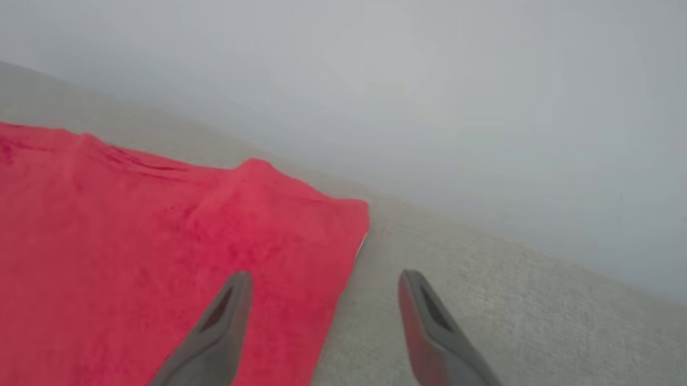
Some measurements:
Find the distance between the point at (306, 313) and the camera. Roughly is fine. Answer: 21 centimeters
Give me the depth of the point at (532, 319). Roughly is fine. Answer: 23 centimeters
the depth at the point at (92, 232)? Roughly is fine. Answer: 24 centimeters
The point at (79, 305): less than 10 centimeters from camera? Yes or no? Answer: no
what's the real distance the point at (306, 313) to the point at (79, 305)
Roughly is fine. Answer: 14 centimeters
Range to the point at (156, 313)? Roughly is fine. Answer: 21 centimeters
